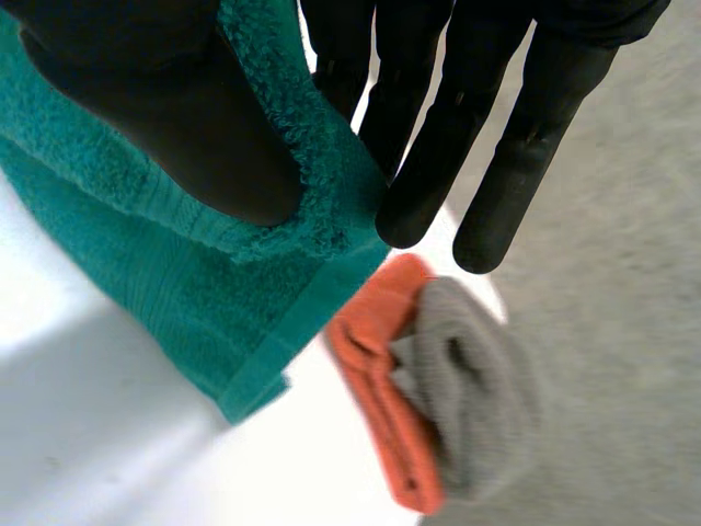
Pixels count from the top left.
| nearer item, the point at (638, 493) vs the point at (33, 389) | the point at (33, 389) |
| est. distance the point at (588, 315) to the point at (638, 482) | 335 millimeters |
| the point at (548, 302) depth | 727 millimeters |
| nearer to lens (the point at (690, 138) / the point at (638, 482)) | the point at (690, 138) |
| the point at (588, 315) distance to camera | 700 millimeters |
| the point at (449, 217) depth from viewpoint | 747 millimeters |
